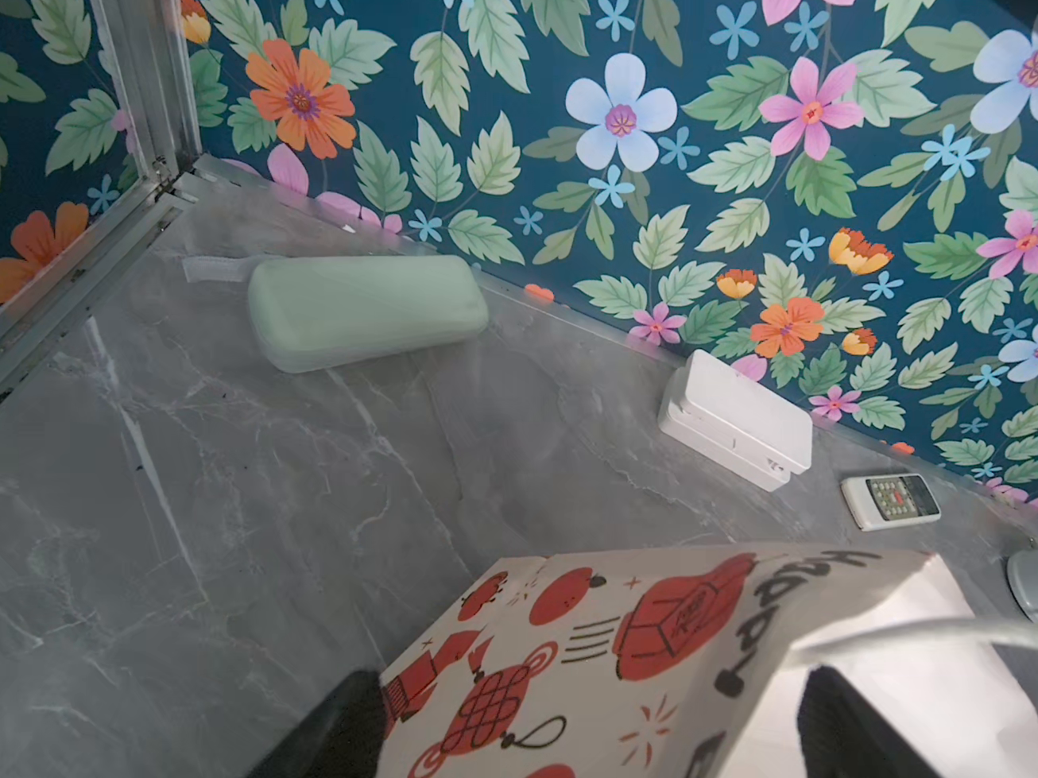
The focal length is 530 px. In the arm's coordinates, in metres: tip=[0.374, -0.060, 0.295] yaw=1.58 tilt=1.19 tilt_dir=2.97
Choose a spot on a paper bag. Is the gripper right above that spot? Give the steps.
Paper bag: at (594, 699)
Spot straight below the gripper: (459, 775)
Error right in the picture ≈ 0.028 m
Error up in the picture ≈ 0.015 m
Picture right, in the arm's axes = (cos(yaw), sin(yaw)) = (cos(1.58), sin(1.58)) = (-0.009, 1.000)
Picture up, in the arm's axes = (-sin(yaw), cos(yaw)) = (-1.000, -0.009)
Move = error right * picture right + error up * picture up = 0.028 * (-0.009, 1.000) + 0.015 * (-1.000, -0.009) = (-0.015, 0.028) m
New position = tip + move = (0.374, -0.060) + (-0.015, 0.028) = (0.359, -0.032) m
Length of the move = sqrt((-0.015)^2 + 0.028^2) = 0.032 m
Lined up (within 0.02 m)? 0.032 >= 0.02, so no
